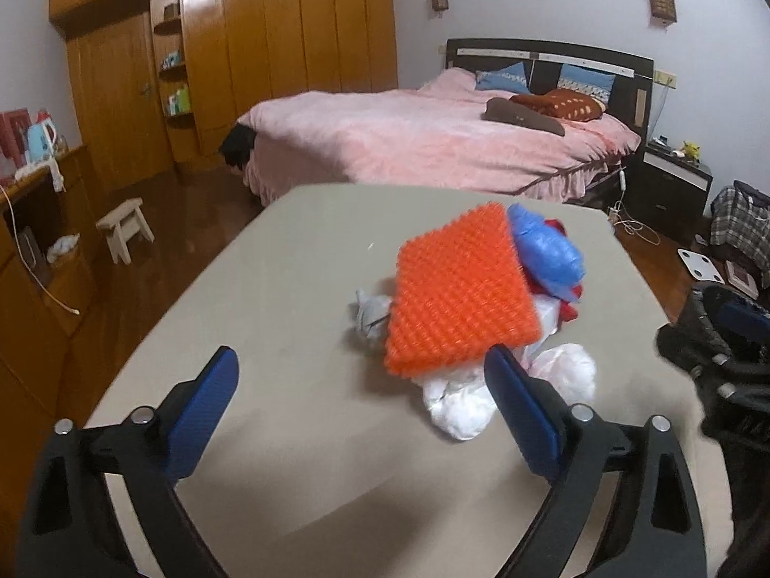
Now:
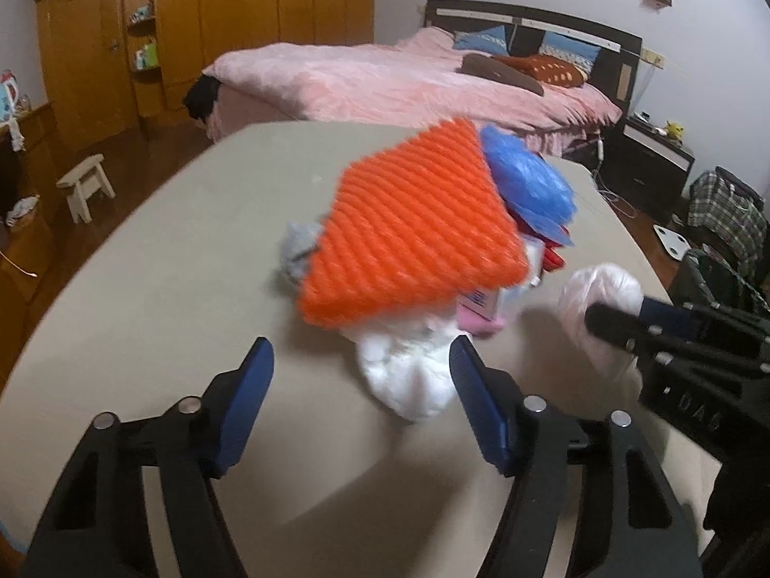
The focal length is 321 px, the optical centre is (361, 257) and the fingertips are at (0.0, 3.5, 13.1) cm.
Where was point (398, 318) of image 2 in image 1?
[454, 369]
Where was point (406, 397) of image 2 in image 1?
[458, 423]
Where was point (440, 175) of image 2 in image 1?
[479, 259]
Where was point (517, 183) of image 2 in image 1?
[537, 258]
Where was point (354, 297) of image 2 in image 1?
[425, 356]
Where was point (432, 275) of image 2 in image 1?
[478, 340]
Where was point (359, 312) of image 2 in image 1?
[428, 366]
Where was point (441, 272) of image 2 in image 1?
[483, 337]
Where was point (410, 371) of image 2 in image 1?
[460, 404]
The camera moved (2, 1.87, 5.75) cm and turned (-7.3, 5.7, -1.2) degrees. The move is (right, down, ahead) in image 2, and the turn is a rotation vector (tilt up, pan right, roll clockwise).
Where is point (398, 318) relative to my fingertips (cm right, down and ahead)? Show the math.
Same point in image 1: (454, 369)
Lens distortion: too large to triangulate
Depth ≈ 13.4 cm
Right of the camera = (x - centre x) × depth / focal length = (398 - 361) × 13.4 / 321 = 1.5 cm
Down from the camera = (y - centre y) × depth / focal length = (318 - 257) × 13.4 / 321 = 2.5 cm
Offset = (right, down, depth) - fingertips = (1.5, 2.5, 13.4) - (0.0, 3.5, 13.1) = (1.5, -1.0, 0.3) cm
Between the fingers? maybe
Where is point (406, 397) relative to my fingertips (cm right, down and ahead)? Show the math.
Same point in image 1: (458, 423)
Lens distortion: too large to triangulate
Depth ≈ 13.6 cm
Right of the camera ≈ 2.1 cm
Down from the camera ≈ 6.4 cm
Offset = (right, down, depth) - fingertips = (2.1, 6.4, 13.6) - (0.0, 3.5, 13.1) = (2.1, 2.9, 0.5) cm
Between the fingers? no
